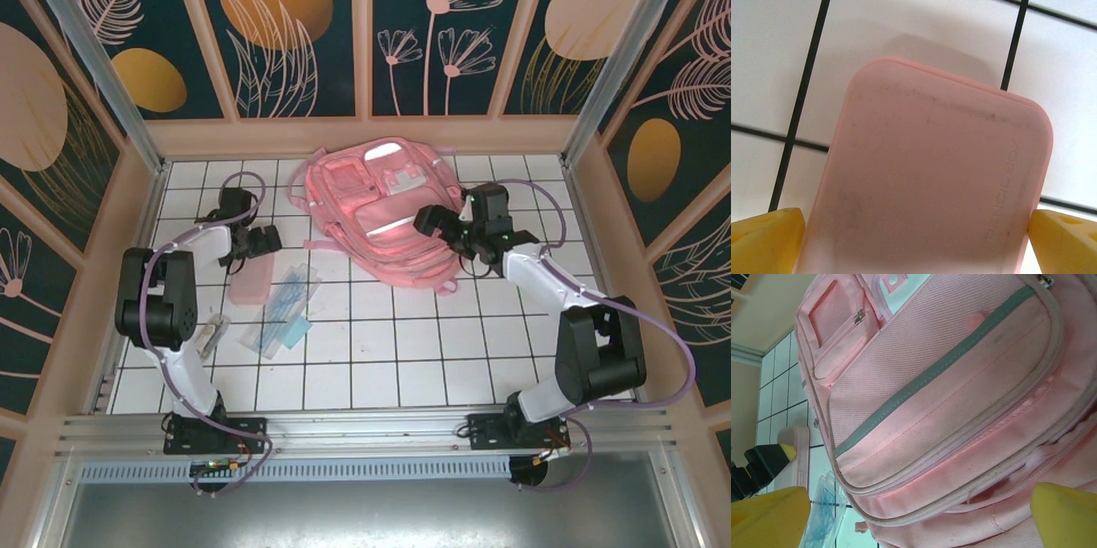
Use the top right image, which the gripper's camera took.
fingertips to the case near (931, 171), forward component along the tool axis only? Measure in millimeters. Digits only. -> 6
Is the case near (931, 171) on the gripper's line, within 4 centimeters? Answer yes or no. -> yes
